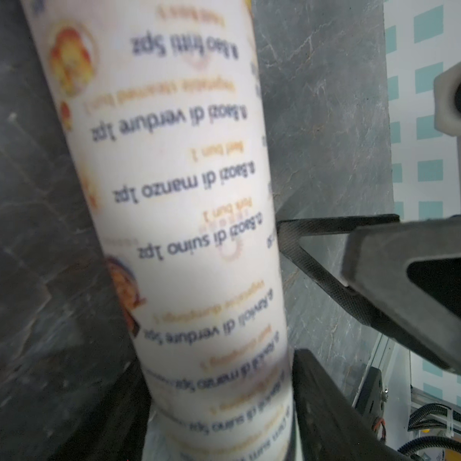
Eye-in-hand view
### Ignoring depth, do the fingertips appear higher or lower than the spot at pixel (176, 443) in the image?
Higher

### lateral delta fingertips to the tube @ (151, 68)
Left by 0.014 metres

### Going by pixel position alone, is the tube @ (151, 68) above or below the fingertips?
Above

